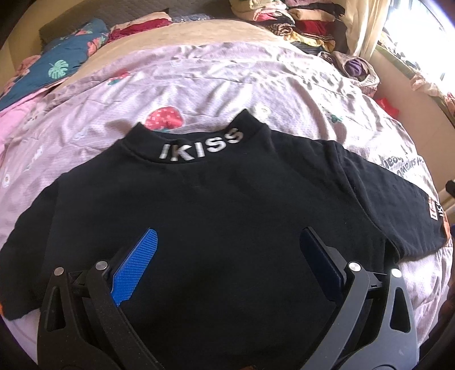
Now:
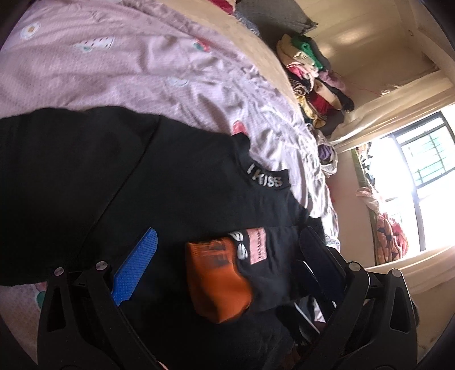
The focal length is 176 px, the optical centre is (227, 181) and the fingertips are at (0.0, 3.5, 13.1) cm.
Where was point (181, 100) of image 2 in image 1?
[86, 145]
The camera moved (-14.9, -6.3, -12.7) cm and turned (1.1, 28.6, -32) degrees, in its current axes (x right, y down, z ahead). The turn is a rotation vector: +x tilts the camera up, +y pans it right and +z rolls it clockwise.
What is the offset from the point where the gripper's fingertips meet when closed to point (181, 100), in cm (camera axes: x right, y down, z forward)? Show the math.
Same point in image 1: (86, 145)
Lens distortion: too large to triangulate
Depth by eye ≈ 21.4 cm
Right of the camera ≈ -6.1 cm
Down from the camera ≈ -10.9 cm
From the fingertips = (right, down, depth) - fingertips = (-6.1, -10.9, 21.4) - (0.0, 3.5, 13.1) = (-6.1, -14.4, 8.3) cm
Would the fingertips close on that exact spot? no
